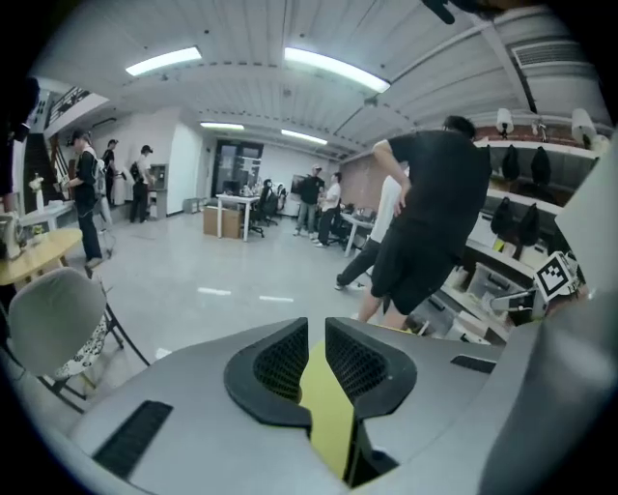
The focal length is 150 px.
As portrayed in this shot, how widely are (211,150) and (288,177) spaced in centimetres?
300.1

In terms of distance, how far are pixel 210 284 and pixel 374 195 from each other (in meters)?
3.473

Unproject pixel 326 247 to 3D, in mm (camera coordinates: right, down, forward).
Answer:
(305, 29, 3083)

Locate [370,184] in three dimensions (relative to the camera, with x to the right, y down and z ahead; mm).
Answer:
(1424, -1541, 3311)

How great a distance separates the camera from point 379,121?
2253 millimetres

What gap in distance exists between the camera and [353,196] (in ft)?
13.078

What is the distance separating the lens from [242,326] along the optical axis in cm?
98.3

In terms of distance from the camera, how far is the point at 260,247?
240.3 cm

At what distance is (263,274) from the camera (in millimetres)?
1704

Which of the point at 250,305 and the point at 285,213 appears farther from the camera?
the point at 285,213

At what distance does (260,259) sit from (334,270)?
1.116 meters

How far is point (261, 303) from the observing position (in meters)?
1.261

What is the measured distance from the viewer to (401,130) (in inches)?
85.62

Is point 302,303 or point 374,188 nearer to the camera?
point 302,303

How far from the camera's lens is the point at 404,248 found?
0.672 m

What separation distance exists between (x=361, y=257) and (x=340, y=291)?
0.527m

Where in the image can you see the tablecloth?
(328, 405)

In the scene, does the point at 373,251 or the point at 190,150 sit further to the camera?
the point at 190,150
